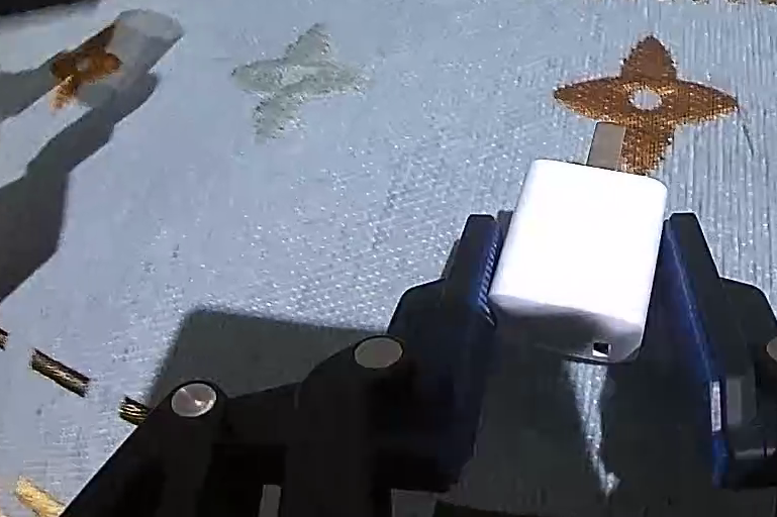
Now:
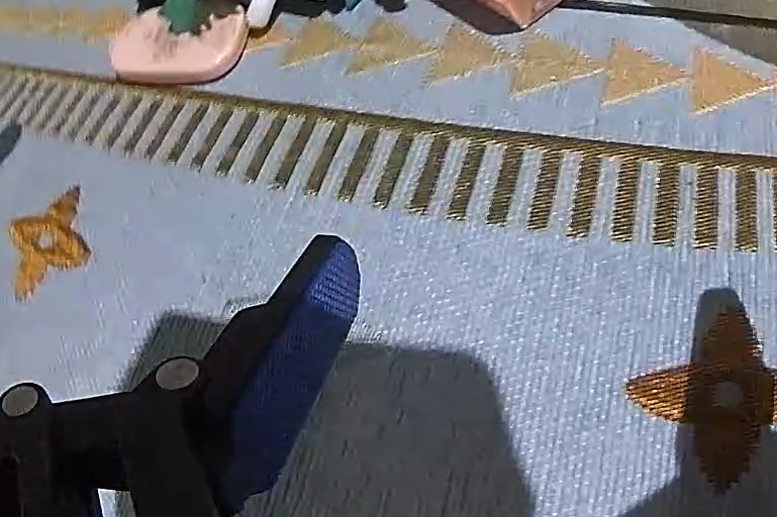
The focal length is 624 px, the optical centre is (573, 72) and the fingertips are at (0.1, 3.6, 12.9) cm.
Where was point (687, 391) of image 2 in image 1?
[608, 96]
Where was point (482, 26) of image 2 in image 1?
out of view
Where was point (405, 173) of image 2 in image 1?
out of view
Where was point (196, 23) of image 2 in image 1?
out of view
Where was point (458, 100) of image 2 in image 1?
out of view
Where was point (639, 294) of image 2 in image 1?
[569, 29]
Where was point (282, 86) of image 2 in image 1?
out of view
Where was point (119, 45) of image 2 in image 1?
out of view
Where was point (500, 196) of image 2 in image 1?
out of view
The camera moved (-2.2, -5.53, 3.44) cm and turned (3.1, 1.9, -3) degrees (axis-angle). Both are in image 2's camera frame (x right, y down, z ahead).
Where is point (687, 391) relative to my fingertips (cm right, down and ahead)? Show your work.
Same point in image 1: (608, 96)
Lens distortion: too large to triangulate
Depth by eye ≈ 12.2 cm
Right of the camera ≈ 2.5 cm
Down from the camera ≈ 7.0 cm
From the fingertips = (right, down, depth) − fingertips = (2.5, 7.0, 12.2) − (0.1, 3.6, 12.9) = (2.4, 3.4, -0.7) cm
Between the fingers? no
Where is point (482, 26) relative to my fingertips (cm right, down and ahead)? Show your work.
Same point in image 1: out of view, so can't triangulate
Depth by eye ≈ 20.4 cm
Right of the camera = (x − centre x) × depth ÷ focal length = (482 − 573) × 20.4 ÷ 624 = -3.0 cm
Down from the camera = (y − centre y) × depth ÷ focal length = (26 − 72) × 20.4 ÷ 624 = -1.5 cm
From the fingertips = (right, down, depth) − fingertips = (-3.0, -1.5, 20.4) − (0.1, 3.6, 12.9) = (-3.1, -5.1, 7.5) cm
Between the fingers? no
